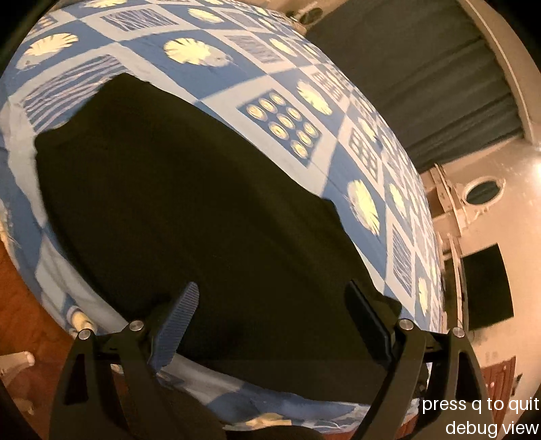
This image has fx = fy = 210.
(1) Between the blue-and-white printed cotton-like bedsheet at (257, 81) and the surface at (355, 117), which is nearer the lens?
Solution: blue-and-white printed cotton-like bedsheet at (257, 81)
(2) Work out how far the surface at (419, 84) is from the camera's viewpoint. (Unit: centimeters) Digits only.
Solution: 169.6
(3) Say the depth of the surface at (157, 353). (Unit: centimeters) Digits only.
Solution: 5.5
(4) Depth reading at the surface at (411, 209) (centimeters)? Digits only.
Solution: 71.8
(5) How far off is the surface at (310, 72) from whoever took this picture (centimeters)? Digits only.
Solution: 58.4
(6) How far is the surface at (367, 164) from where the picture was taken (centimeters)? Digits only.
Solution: 52.5
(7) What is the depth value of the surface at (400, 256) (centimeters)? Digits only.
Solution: 45.9
